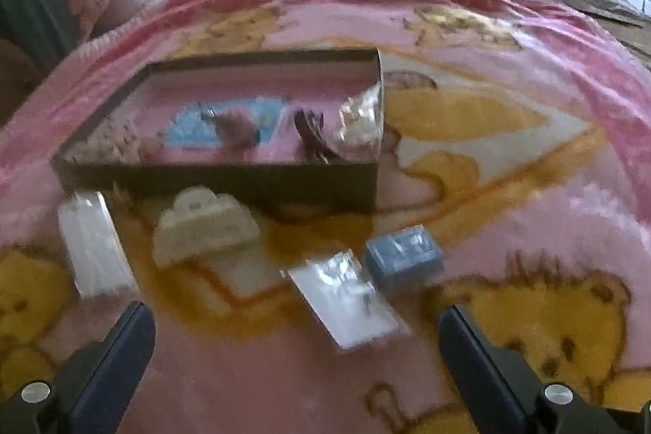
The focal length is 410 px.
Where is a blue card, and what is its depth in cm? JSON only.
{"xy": [402, 260], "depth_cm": 23.1}
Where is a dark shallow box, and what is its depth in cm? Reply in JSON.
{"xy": [233, 179], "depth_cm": 30.5}
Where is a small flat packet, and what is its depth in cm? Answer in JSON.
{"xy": [345, 296], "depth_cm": 22.6}
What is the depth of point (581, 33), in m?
0.534
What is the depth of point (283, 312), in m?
0.237
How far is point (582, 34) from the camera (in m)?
0.530
